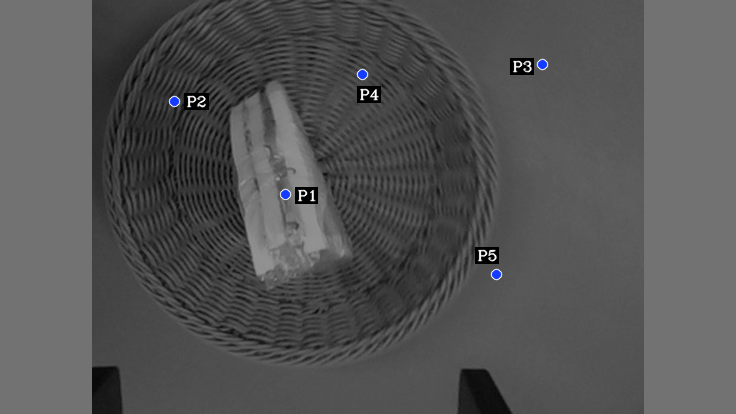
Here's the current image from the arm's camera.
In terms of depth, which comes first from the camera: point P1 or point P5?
point P1
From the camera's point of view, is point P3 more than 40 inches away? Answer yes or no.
No
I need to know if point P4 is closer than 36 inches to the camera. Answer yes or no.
Yes
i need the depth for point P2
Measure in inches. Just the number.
17.4
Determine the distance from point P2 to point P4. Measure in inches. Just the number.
5.9
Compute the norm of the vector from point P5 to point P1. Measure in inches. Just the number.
8.4
